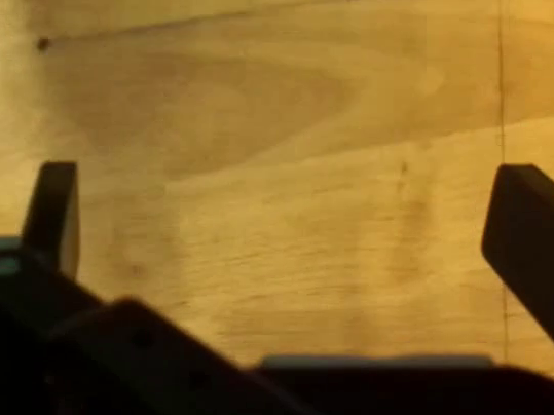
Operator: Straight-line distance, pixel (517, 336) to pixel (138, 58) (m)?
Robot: 0.253 m
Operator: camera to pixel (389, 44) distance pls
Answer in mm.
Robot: 377 mm
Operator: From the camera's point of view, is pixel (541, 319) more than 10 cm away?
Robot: yep
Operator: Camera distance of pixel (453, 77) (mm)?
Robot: 390 mm
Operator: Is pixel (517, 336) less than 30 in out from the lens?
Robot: yep
